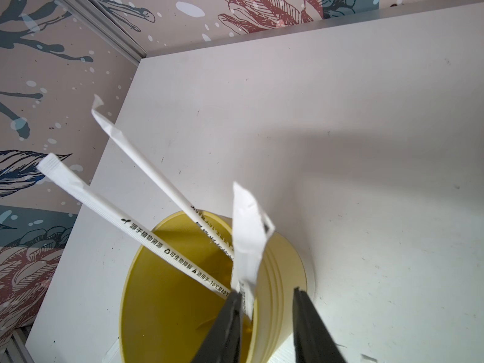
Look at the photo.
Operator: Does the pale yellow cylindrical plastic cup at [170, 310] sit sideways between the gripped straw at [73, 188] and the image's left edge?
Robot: No
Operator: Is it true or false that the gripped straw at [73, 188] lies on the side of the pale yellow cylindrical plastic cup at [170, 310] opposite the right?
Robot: True
